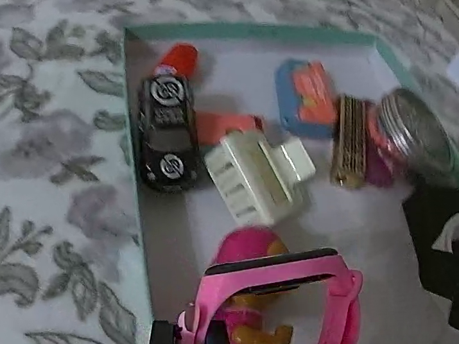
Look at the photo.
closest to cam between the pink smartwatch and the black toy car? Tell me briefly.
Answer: Looks like the pink smartwatch.
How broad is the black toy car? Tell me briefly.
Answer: Around 1.3 inches, I'd say.
